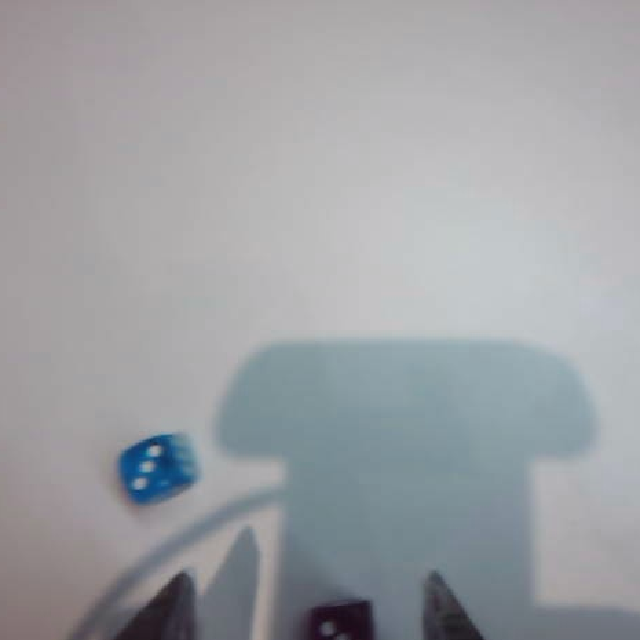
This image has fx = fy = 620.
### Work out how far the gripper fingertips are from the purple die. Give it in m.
0.032 meters

